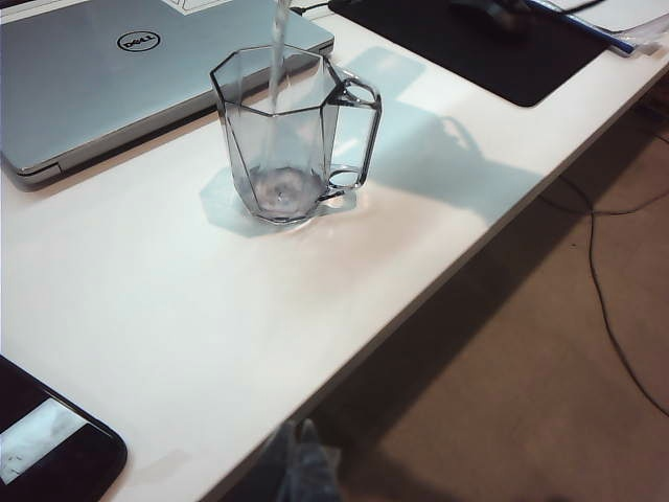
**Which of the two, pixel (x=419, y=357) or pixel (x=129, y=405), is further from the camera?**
Comparing how far pixel (x=419, y=357) and pixel (x=129, y=405) are from the camera, the farther is pixel (x=419, y=357).

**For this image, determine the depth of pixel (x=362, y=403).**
The distance between the camera and pixel (x=362, y=403) comes out to 107.7 cm.

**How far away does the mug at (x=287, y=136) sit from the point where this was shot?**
The estimated depth of the mug at (x=287, y=136) from the camera is 29.3 cm.

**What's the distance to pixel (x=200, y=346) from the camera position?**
From the look of it, pixel (x=200, y=346) is 29.1 cm from the camera.

